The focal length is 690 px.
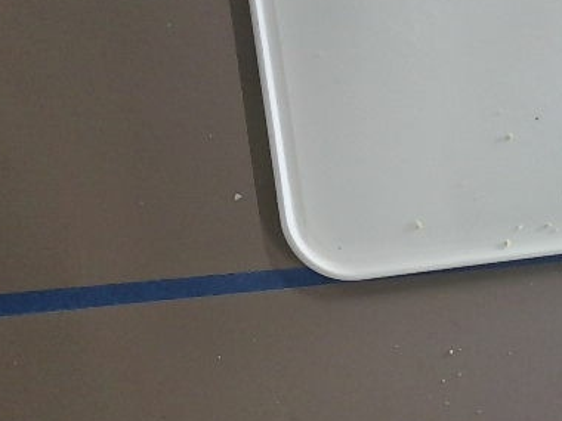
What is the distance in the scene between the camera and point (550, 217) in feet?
1.242

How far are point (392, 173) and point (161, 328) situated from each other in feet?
0.467

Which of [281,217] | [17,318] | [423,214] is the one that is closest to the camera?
[17,318]

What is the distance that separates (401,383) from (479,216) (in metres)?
0.102

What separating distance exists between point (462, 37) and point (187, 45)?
0.155 m

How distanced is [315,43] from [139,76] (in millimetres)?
93

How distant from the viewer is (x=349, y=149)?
0.362m

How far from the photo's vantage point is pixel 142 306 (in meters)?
0.323

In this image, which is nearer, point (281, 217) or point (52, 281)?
point (52, 281)

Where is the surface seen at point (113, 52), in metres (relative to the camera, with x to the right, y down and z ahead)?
(-0.080, -0.076, 0.348)

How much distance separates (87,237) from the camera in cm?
32.5

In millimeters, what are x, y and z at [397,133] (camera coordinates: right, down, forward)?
(63, -42, 370)

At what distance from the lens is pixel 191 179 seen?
34.1cm

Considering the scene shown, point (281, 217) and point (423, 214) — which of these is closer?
point (281, 217)

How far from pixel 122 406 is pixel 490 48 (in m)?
0.278

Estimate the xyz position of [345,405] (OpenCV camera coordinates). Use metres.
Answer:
(0.031, 0.096, 0.332)

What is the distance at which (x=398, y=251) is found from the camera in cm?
35.4

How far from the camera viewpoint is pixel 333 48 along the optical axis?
1.225ft

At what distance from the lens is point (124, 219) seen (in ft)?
1.085

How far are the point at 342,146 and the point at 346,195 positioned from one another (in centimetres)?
2.6

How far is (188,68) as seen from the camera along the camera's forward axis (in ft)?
1.161

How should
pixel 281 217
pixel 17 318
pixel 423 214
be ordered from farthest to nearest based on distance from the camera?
pixel 423 214, pixel 281 217, pixel 17 318

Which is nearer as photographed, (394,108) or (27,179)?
(27,179)
